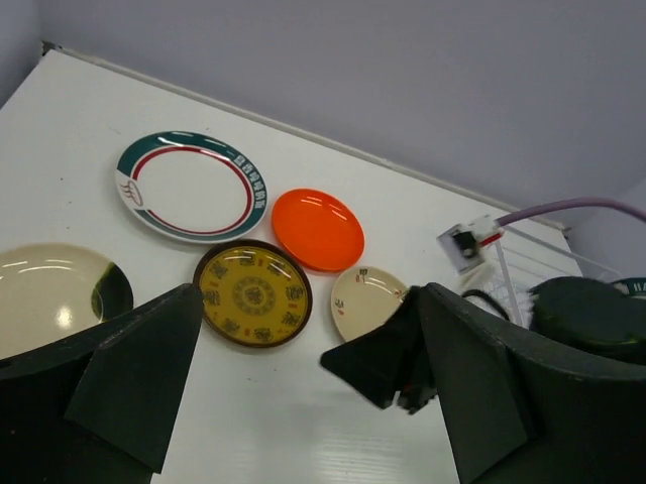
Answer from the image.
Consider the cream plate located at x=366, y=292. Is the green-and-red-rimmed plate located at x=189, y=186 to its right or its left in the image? left
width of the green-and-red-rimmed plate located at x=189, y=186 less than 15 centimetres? no
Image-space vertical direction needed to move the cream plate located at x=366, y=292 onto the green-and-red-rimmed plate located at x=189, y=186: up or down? up
